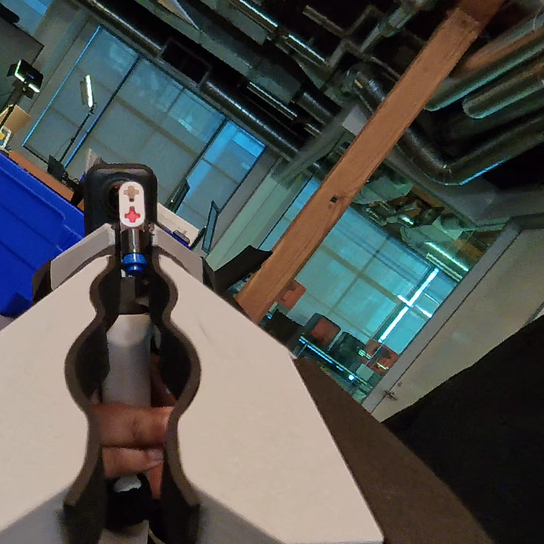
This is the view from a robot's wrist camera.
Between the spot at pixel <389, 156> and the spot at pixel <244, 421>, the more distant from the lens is the spot at pixel <389, 156>.
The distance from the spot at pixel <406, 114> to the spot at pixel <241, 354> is 10.3 ft.
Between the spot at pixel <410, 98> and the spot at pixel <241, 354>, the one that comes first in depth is the spot at pixel <241, 354>.
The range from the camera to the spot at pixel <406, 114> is 10.1 ft.
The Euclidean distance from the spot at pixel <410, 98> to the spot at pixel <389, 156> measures 4.7 ft.
